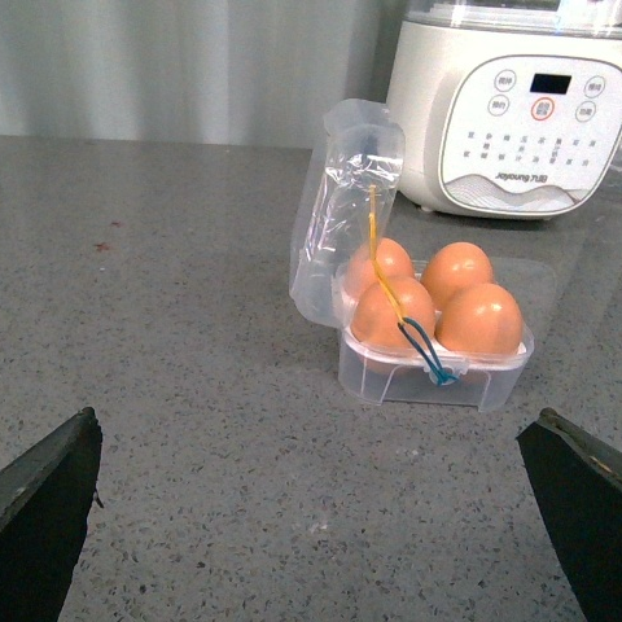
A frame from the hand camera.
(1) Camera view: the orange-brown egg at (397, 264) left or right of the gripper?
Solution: right
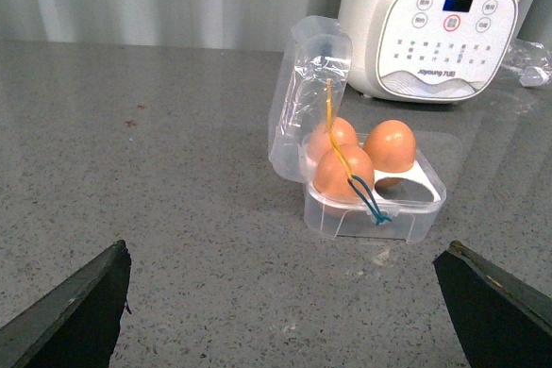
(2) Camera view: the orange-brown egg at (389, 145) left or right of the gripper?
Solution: right
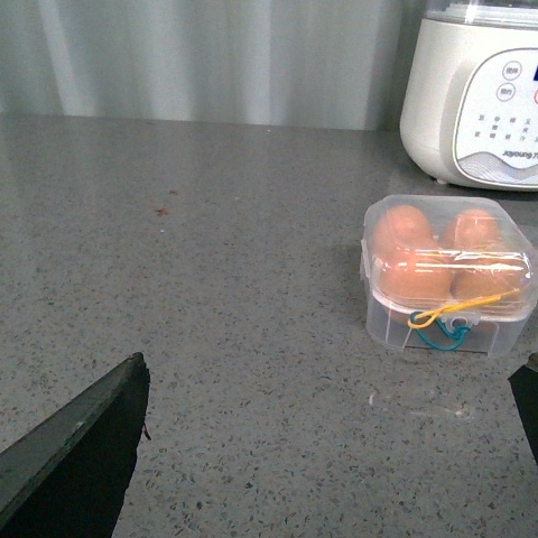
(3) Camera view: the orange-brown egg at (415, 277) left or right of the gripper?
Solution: right
